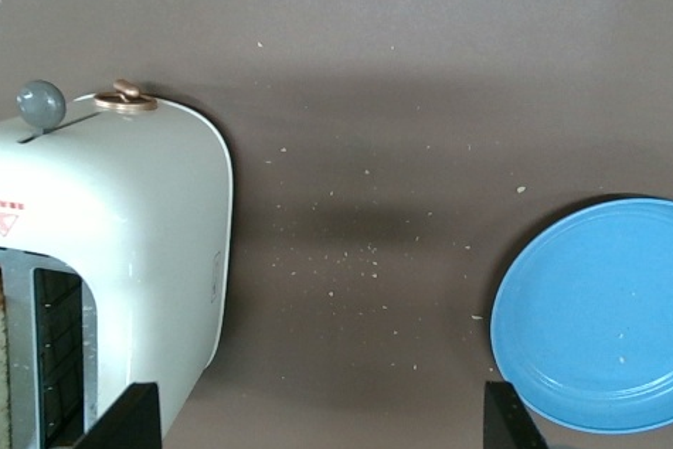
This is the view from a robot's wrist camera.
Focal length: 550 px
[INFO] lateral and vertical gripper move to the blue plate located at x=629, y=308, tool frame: 8.7 inches to the right; 2.2 inches down.
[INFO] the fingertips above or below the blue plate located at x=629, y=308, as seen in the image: Below.
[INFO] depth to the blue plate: 16.7 inches.
